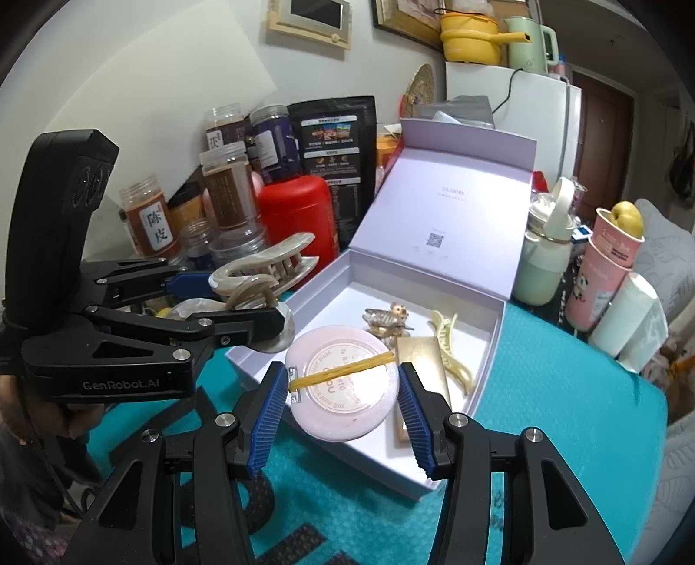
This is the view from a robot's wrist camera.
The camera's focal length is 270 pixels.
Which way should a wrist camera swing, right or left, to re-center its view from the box lid to the round pink compact?

Left.

Which side of centre would the box lid appear on in a copy of this photo wrongly mirrored left-to-right twice, left or right?

Right.

Which horizontal direction in the image must a gripper holding the round pink compact go to deliver it to the bottle at <545, 265>, left or right?

Right.

If I flick the bottle at <545, 265> sideways toward whichever left-or-right border of the image is farthest, does it go left or right?

Left.

